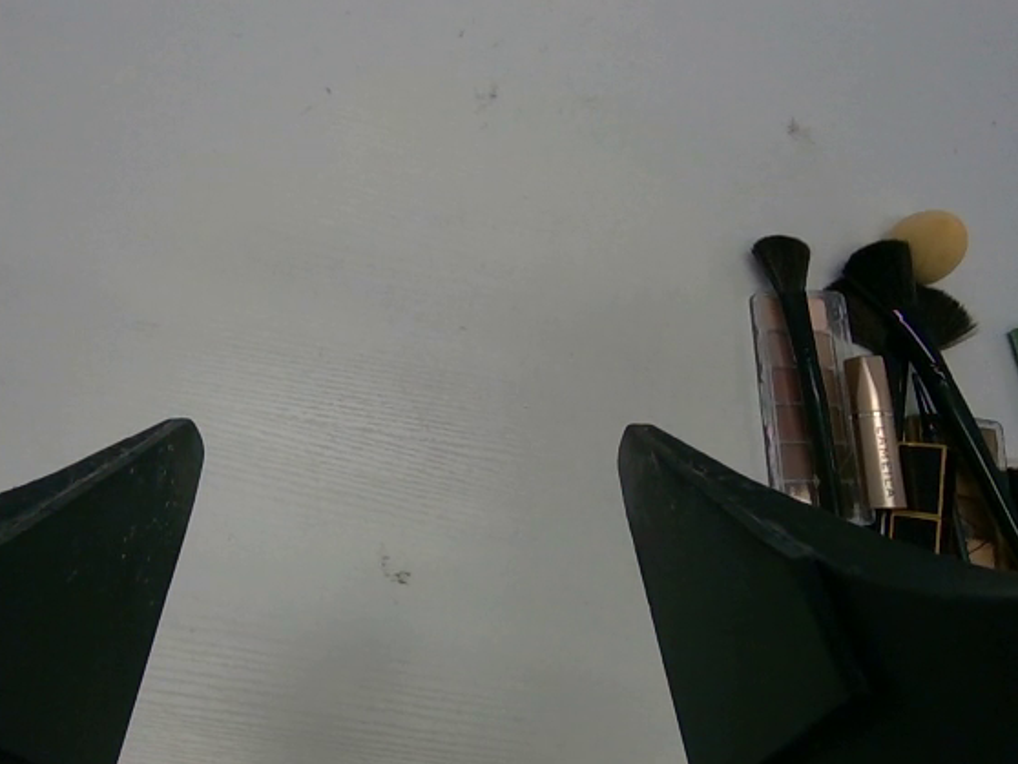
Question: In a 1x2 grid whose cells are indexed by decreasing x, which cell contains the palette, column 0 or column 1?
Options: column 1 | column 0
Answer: column 0

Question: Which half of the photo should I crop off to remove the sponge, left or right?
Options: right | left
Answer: right

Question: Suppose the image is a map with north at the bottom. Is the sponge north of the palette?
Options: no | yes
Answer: no

